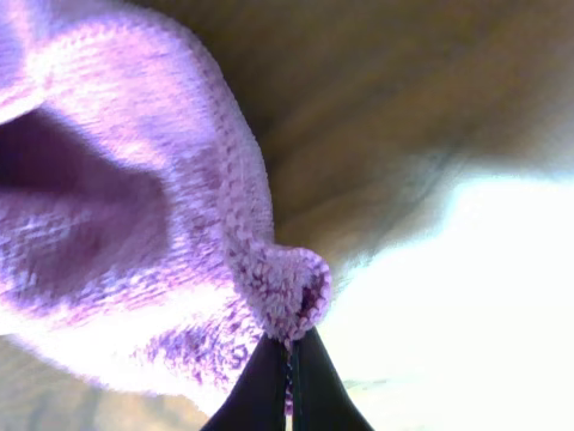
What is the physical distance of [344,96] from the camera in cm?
9.1

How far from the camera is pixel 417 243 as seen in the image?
0.10 meters

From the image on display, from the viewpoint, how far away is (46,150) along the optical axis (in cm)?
13.2

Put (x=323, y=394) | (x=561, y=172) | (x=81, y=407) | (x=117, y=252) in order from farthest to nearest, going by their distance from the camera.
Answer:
(x=81, y=407) → (x=117, y=252) → (x=561, y=172) → (x=323, y=394)

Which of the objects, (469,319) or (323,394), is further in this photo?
(469,319)

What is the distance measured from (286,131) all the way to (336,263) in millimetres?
42

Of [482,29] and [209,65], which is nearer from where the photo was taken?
[482,29]

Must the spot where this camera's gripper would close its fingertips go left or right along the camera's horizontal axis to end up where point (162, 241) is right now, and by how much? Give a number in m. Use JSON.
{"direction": "left", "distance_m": 0.041}

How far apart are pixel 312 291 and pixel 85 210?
8.9cm

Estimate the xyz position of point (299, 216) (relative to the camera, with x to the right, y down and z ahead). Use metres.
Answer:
(0.004, 0.000, 0.112)

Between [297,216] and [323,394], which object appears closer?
[323,394]

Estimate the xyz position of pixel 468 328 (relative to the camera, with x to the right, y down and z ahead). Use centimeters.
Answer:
(5.1, 3.2, 11.0)

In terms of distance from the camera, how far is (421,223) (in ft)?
0.33

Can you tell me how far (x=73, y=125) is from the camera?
0.12 m

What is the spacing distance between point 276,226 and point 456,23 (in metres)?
0.07

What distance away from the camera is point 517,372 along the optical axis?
11.1cm

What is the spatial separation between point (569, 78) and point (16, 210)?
0.544 feet

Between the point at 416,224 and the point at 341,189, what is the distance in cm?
2.1

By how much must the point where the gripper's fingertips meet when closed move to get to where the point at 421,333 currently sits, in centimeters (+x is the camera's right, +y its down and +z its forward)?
(4.1, 0.1, 2.2)

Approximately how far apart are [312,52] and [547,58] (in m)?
0.05

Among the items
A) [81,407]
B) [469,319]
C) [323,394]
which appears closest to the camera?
[323,394]

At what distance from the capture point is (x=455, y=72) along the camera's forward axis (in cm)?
8.0

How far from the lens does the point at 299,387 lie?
0.06 metres

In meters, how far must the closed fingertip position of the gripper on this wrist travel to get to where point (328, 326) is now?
0.04

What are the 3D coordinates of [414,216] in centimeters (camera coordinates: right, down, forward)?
(3.3, 0.0, 9.9)

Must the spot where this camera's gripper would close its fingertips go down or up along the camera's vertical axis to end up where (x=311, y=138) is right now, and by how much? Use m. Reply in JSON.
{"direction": "up", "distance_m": 0.054}

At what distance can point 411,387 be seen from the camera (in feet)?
0.42
